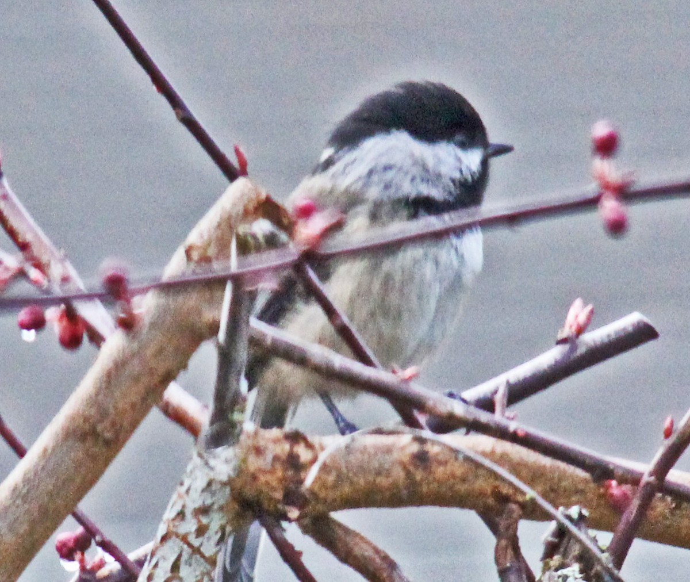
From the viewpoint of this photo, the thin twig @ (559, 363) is 12.5 in away.
